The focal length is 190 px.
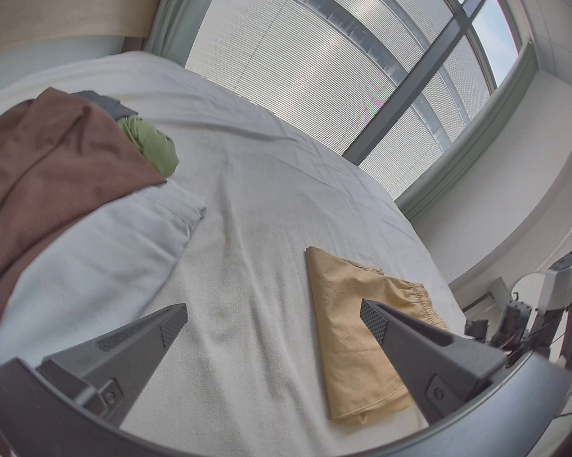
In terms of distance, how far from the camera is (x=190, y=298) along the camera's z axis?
0.176 metres

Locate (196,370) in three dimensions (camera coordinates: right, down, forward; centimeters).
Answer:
(-7.8, 13.1, 13.6)

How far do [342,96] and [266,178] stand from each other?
3.644 feet

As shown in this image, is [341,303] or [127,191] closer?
[127,191]

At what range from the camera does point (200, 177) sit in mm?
290

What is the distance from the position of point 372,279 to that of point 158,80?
32.90 inches

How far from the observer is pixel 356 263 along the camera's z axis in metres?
0.392

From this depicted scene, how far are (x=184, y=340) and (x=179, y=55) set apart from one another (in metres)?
1.224

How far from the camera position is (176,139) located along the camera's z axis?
308mm

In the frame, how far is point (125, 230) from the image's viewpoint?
0.139 m

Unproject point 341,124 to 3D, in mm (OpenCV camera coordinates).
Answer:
(422, -753, 1227)

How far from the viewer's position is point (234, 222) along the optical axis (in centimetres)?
27.5

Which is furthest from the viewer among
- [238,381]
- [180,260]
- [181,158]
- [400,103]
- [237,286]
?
[400,103]

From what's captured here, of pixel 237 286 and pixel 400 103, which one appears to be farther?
pixel 400 103

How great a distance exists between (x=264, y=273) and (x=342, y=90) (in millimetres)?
1323

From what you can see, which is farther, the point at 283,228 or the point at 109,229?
the point at 283,228

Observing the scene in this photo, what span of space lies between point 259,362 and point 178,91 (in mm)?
705

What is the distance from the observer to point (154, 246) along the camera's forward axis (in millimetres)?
160

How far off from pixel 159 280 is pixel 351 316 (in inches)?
9.46

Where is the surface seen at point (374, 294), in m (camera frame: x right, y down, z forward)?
(0.158, 0.119, 0.311)

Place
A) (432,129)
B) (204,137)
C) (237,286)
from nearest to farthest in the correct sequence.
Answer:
(237,286)
(204,137)
(432,129)

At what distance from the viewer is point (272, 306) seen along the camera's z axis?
0.748 ft

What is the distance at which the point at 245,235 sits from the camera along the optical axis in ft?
0.897
